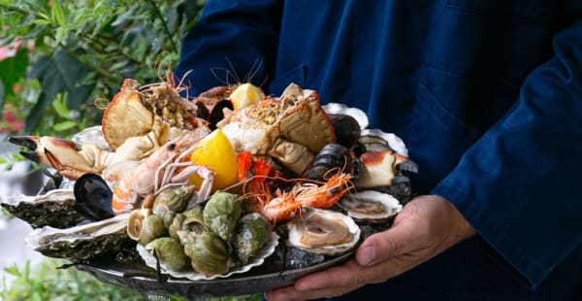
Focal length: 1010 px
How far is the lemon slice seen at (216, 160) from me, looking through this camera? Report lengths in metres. The distance from the camera to the lemon slice seen at (216, 160) comes out to 1.20 metres.
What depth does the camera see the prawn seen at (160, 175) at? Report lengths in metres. From the viewpoint of this photo, the prawn seen at (160, 175) is 1.20 metres away.
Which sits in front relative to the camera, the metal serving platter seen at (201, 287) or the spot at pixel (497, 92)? Between the metal serving platter seen at (201, 287) and the spot at pixel (497, 92), the one closer to the camera is the metal serving platter seen at (201, 287).
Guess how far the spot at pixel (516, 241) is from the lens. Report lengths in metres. The depth of the spot at pixel (516, 241) is 1.29 metres.
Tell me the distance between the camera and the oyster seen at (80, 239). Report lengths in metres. The z-distance from the camera to the oyster seen at (80, 239) is 1.13 metres.
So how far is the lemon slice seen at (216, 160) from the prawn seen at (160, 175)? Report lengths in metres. Between the lemon slice seen at (216, 160) and the prawn seen at (160, 175), the distance is 0.07 metres.
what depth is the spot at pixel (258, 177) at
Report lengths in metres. Seen from the camera, the spot at pixel (258, 177) lies at a depth of 1.22 metres.
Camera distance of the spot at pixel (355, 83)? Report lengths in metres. The distance from the camera to the spot at pixel (355, 83) comes out to 1.49 metres.
